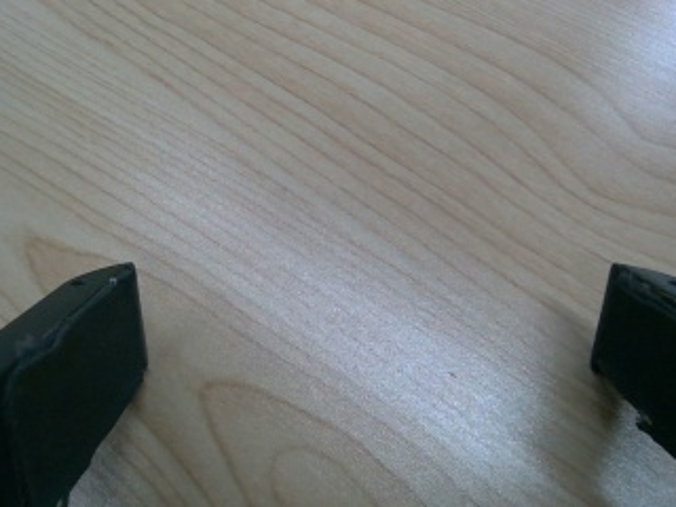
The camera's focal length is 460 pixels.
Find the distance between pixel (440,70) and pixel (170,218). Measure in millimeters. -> About 88 millimeters, straight-line.
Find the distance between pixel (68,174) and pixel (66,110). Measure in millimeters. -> About 23 millimeters, straight-line.
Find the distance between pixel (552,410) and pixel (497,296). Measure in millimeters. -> About 26 millimeters, straight-line.
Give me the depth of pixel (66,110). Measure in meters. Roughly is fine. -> 0.13 meters.
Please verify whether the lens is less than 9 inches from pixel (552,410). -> yes
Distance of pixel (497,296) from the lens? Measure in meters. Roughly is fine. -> Around 0.10 meters.
